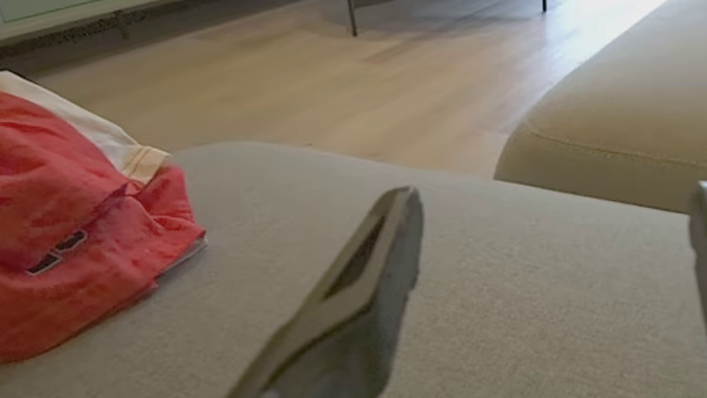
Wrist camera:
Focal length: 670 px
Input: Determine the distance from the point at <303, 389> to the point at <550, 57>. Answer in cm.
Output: 185.7 centimetres
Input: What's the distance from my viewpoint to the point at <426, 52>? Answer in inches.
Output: 77.9 inches
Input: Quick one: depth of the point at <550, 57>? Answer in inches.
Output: 71.1 inches
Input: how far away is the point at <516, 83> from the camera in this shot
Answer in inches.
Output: 65.6 inches
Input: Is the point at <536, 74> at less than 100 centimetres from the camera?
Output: no
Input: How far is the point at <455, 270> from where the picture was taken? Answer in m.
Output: 0.378 metres
